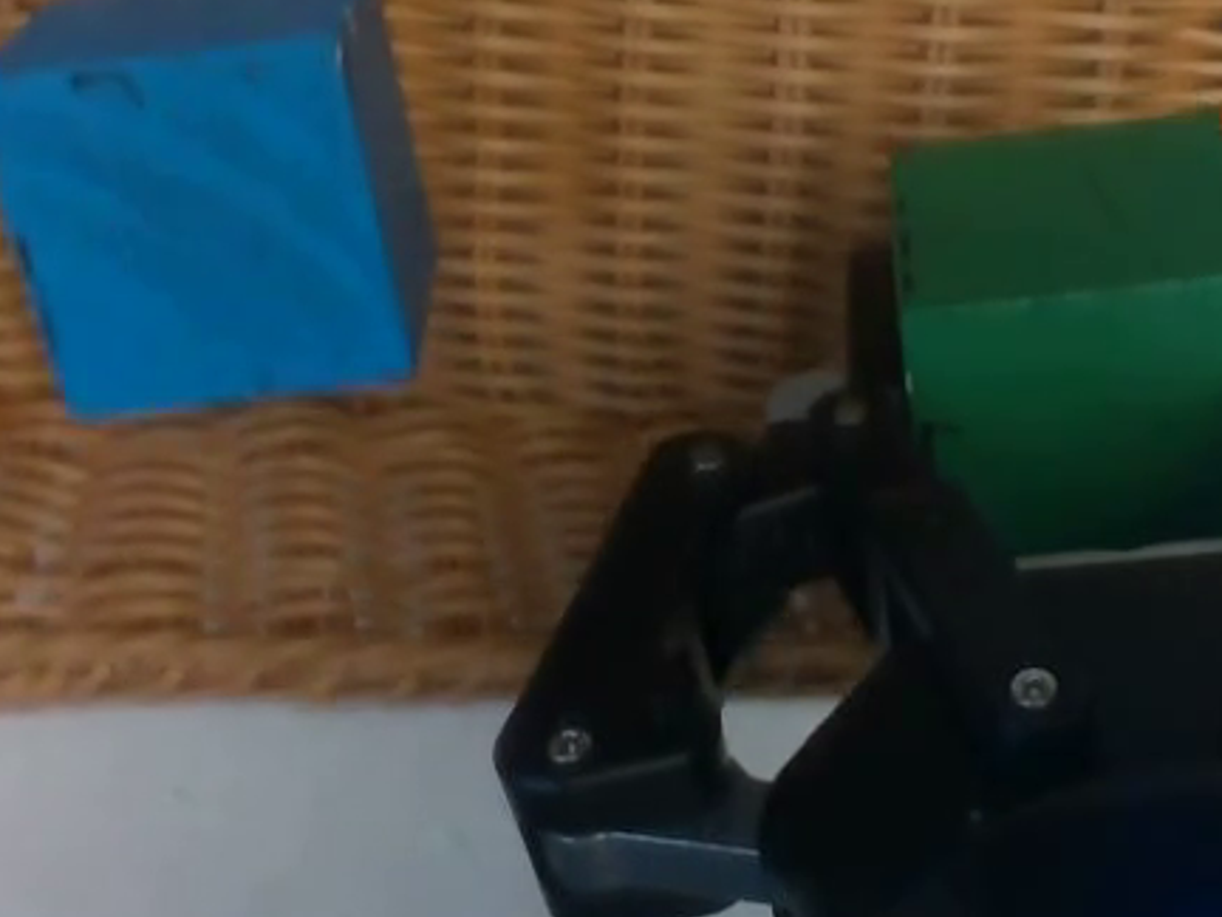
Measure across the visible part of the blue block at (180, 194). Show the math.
Real size ≈ 6.1 cm
Endpoints: (5, 220), (414, 161)
Size in the image = √((414 - 5)² + (220 - 161)²) = 413 px
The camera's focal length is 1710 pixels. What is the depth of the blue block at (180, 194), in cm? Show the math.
Depth = focal length · real size / size in the image = 1710 · 6.1 / 413 = 25.3 cm
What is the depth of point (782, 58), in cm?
29.1
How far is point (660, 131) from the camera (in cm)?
29.5
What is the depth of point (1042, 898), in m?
0.116
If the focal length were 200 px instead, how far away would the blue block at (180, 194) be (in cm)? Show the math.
Depth = focal length · real size / size in the image = 200 · 6.1 / 413 = 3.0 cm
